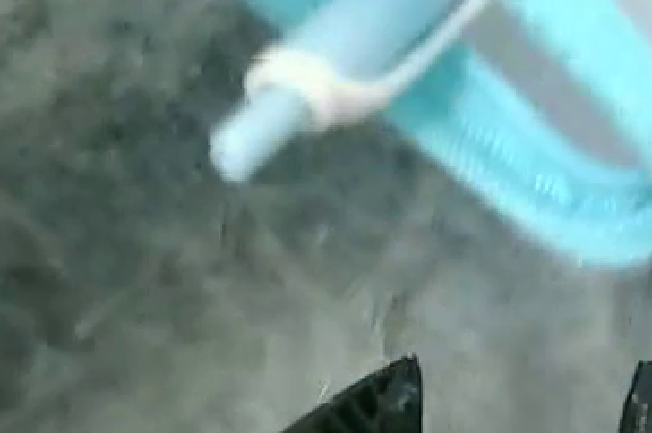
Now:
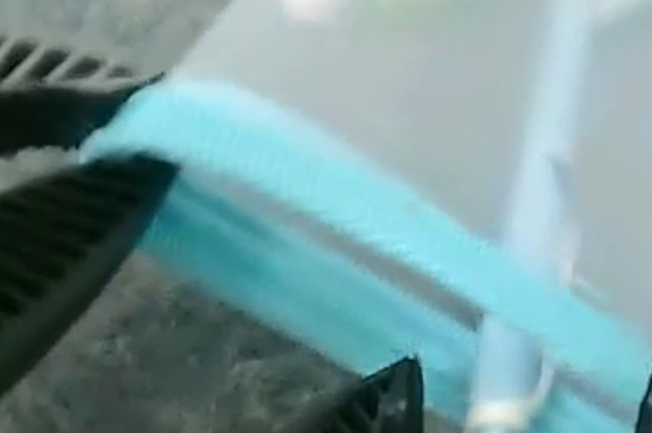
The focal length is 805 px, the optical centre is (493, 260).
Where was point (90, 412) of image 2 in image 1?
[72, 234]
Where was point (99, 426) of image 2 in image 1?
[82, 251]
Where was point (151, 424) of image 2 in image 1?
[143, 251]
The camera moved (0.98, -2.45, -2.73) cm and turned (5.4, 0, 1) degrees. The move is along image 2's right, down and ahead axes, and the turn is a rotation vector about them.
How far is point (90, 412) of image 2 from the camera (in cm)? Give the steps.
In image 1: (72, 234)
Lens distortion: small
With the camera's turn undone = (72, 234) rotated by (-5.4, 0, -1) degrees = (72, 317)
Shift in y = 317 - 412 = -95 px
Pixels from centre = 317 - 260 = 57 px
Depth = (focal length × move down - pixels from centre × move ahead) / shift = (805 × (-2.45) - 57 × (-2.73)) / (-95) = (-1972.25 - (-155.61)) / (-95) = -1816.64 / (-95) = 19.1 cm
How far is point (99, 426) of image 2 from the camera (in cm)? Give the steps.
In image 1: (82, 251)
Lens distortion: small
With the camera's turn undone = (82, 251) rotated by (-5.4, 0, -1) degrees = (81, 334)
Shift in y = 334 - 426 = -92 px
Pixels from centre = 334 - 260 = 74 px
Depth = (focal length × move down - pixels from centre × move ahead) / shift = (805 × (-2.45) - 74 × (-2.73)) / (-92) = (-1972.25 - (-202.02)) / (-92) = -1770.23 / (-92) = 19.2 cm
